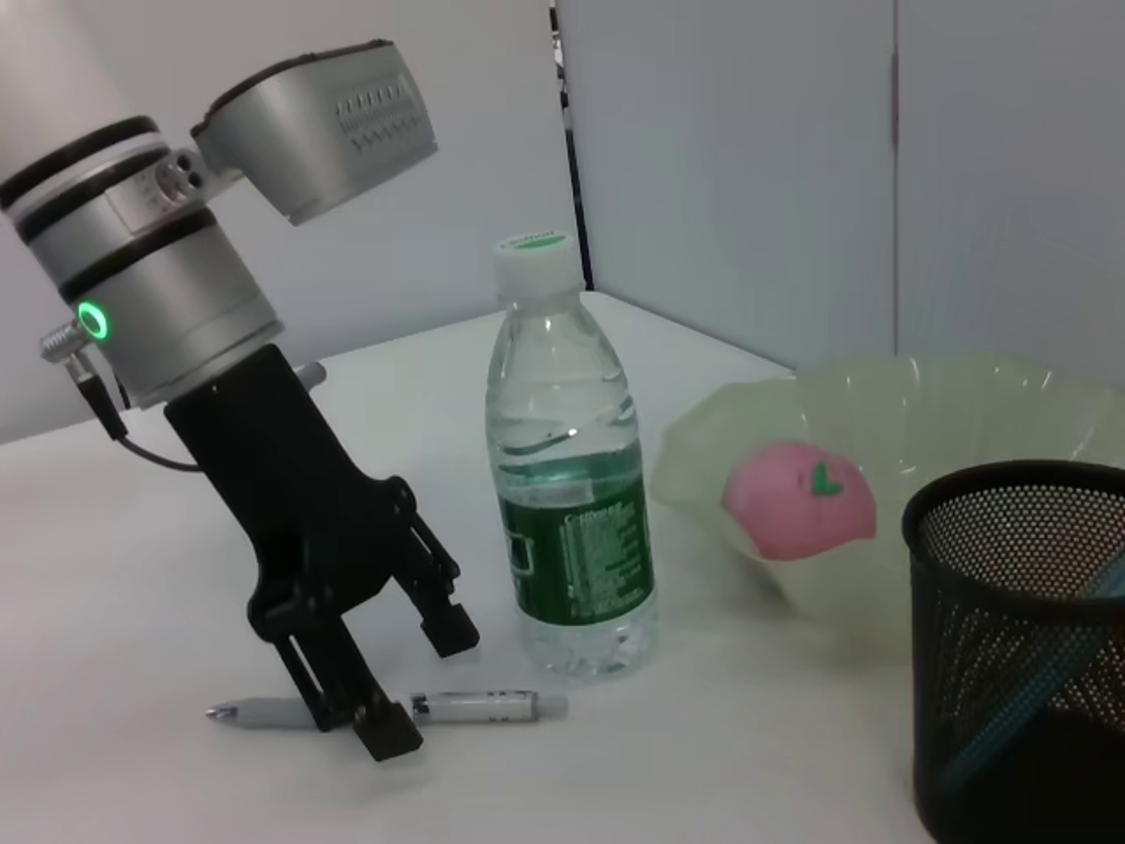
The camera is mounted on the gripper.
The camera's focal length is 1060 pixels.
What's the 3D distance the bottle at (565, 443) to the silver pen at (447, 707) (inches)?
about 4.7 inches
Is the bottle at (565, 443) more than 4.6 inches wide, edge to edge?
no
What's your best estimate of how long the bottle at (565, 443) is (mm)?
about 179 millimetres
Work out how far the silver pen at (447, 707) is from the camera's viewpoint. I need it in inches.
about 16.7 inches
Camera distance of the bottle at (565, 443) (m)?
about 0.396 metres
